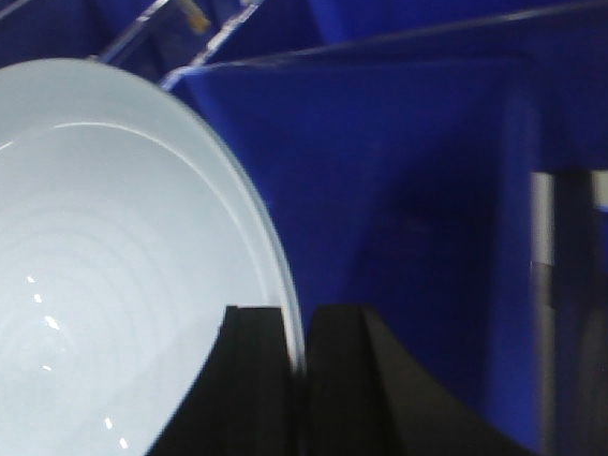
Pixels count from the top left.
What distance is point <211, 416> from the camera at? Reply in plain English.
Its depth is about 82mm.
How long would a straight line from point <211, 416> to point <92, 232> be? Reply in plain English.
About 101mm.
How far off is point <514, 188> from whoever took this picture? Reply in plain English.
It's about 323mm away.
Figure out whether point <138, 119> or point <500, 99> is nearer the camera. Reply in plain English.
Going with point <138, 119>.
